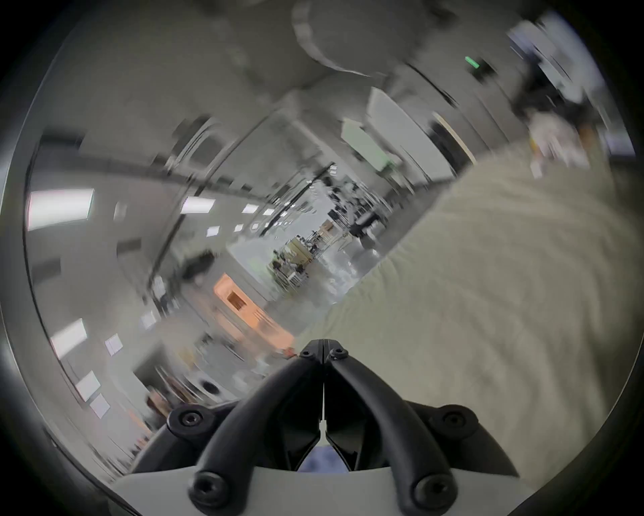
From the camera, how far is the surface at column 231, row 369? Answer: The surface at column 231, row 369 appears at a camera distance of 204.6 centimeters.
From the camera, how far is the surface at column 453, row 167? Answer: The surface at column 453, row 167 appears at a camera distance of 209.0 centimeters.
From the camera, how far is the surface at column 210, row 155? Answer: The surface at column 210, row 155 appears at a camera distance of 277.2 centimeters.
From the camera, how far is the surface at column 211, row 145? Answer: The surface at column 211, row 145 appears at a camera distance of 256.6 centimeters.
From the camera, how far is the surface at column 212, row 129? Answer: The surface at column 212, row 129 appears at a camera distance of 228.2 centimeters.
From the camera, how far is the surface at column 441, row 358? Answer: The surface at column 441, row 358 appears at a camera distance of 29.2 centimeters.
